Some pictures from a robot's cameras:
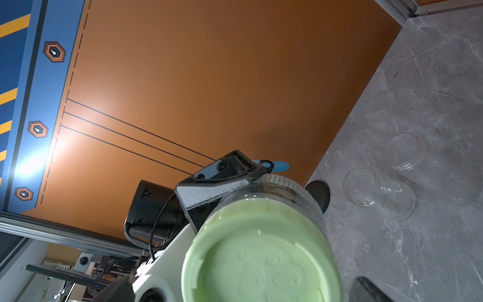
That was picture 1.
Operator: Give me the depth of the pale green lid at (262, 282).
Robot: 110 mm
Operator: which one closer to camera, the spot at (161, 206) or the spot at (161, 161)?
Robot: the spot at (161, 206)
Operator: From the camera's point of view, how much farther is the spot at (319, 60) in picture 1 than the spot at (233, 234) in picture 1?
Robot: 577 mm
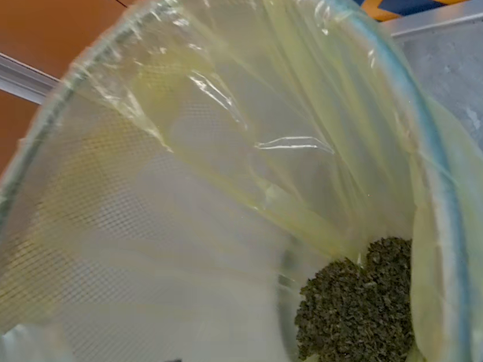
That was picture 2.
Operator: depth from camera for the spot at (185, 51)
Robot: 226 mm
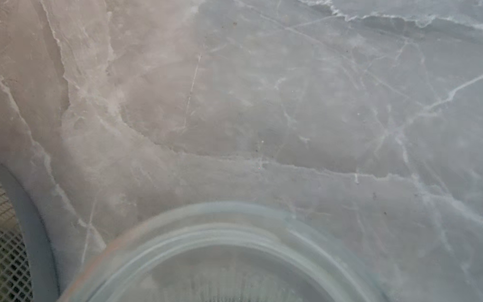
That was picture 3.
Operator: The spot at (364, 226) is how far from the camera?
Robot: 136 mm
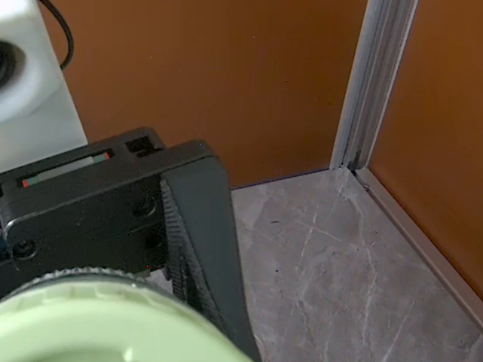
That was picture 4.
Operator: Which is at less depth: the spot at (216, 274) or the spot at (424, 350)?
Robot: the spot at (216, 274)
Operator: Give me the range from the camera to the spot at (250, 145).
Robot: 852 mm
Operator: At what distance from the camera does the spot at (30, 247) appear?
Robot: 146 mm
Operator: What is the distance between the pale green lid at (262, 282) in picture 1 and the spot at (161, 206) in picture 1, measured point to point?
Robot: 169 mm
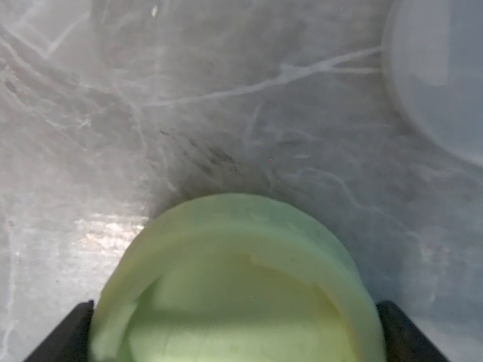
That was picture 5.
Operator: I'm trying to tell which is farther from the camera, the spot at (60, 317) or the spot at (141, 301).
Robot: the spot at (60, 317)
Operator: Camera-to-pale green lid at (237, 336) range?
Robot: 92 mm
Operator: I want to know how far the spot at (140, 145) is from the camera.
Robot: 105 mm
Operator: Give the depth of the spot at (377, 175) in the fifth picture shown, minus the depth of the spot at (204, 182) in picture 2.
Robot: -199 mm
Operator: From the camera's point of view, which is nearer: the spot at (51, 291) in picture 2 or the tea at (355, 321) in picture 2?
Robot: the spot at (51, 291) in picture 2
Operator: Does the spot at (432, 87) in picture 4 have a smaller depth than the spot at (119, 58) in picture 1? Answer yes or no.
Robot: no
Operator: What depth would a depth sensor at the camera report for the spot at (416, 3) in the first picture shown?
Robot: 653 mm
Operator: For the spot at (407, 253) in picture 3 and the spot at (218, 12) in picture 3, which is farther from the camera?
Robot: the spot at (218, 12) in picture 3
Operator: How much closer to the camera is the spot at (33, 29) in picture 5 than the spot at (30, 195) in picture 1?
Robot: 545 mm
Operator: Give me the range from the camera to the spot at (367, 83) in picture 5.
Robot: 91 mm
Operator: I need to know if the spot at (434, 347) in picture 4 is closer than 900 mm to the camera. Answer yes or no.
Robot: yes
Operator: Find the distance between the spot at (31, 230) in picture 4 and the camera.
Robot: 141 mm
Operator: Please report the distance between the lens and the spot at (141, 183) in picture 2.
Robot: 286 mm
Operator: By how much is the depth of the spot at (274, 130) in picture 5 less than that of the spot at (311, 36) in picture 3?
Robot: 67 mm
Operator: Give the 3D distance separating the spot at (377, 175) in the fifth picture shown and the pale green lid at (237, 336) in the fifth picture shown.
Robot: 56 mm
